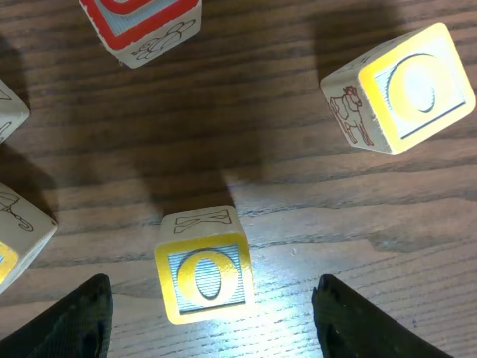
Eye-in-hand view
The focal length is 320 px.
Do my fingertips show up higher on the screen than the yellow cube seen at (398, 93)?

no

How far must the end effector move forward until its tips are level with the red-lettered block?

0.028 metres

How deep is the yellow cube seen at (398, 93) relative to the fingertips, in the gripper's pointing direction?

0.027 metres

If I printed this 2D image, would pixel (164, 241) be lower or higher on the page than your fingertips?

higher

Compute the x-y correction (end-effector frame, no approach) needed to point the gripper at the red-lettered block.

left by 0.018 metres, up by 0.071 metres

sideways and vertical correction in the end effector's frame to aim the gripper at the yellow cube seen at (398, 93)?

right by 0.058 metres, up by 0.053 metres

